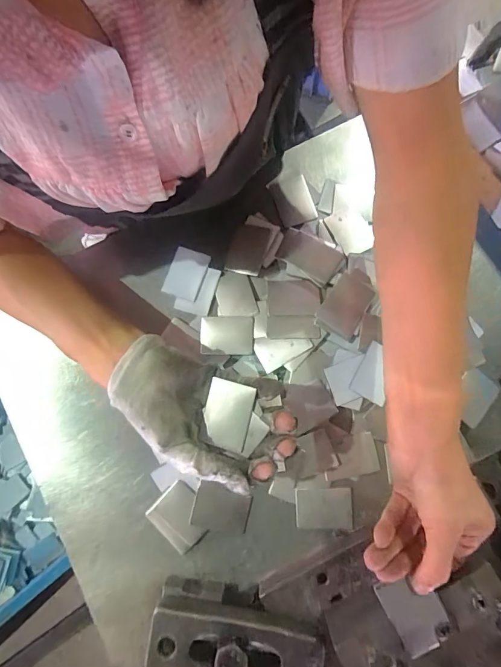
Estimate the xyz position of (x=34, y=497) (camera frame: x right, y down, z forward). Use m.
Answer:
(-0.313, 0.238, 0.572)

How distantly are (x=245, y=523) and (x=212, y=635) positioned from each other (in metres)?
0.08

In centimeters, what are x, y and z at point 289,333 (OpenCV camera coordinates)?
(3.5, 0.0, 35.4)

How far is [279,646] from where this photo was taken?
0.30 meters

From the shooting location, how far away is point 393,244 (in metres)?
0.26

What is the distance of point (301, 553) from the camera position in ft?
1.11

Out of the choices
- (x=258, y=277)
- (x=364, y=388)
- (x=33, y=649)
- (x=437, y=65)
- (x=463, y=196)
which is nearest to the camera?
(x=437, y=65)

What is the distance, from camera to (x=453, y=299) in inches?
9.65

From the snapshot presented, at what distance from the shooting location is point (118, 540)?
351mm

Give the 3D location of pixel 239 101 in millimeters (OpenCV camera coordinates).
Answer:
(-7, -137, 232)

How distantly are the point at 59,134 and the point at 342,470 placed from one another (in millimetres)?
322

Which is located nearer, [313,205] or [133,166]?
[133,166]

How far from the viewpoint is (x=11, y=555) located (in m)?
0.56

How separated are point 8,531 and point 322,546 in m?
0.49

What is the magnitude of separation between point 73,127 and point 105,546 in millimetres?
331

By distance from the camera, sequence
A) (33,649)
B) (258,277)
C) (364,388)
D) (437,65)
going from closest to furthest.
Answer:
(437,65) → (364,388) → (258,277) → (33,649)

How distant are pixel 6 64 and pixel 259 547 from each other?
1.201 feet

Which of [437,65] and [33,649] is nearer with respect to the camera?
[437,65]

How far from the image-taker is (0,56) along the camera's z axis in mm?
168

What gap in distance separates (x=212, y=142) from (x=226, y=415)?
224mm

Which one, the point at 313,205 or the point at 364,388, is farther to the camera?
the point at 313,205

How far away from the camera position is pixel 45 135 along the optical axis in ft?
0.70

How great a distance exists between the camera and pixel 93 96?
0.22 m
